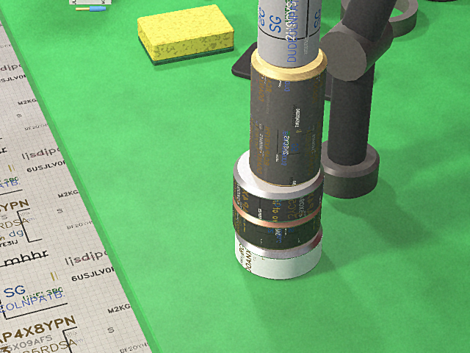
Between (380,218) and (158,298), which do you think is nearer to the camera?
(158,298)

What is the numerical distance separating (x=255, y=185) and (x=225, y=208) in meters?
0.144

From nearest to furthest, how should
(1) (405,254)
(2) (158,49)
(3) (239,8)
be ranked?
(1) (405,254) < (2) (158,49) < (3) (239,8)

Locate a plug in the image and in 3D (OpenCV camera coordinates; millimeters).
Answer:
(92, 9), at (-185, -216, 1513)

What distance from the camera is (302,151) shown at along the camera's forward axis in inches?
40.83

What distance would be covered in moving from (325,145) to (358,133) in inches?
2.35

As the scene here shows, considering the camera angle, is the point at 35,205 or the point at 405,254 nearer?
the point at 405,254

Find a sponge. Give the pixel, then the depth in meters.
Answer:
(185, 34), 1.414 meters

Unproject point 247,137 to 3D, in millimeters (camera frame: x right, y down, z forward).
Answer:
(14, -43, 1301)

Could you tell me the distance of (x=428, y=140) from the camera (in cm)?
129.9

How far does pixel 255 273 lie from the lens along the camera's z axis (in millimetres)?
1118

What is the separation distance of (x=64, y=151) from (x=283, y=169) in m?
0.345

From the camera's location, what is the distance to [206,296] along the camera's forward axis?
1.101 meters

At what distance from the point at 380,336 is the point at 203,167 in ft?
0.986

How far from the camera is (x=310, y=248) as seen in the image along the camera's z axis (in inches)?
43.56

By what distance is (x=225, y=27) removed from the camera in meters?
1.428

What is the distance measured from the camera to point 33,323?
2.058 metres

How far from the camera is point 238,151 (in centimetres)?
128.0

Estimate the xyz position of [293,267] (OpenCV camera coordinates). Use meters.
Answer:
(0.055, 0.086, 1.106)
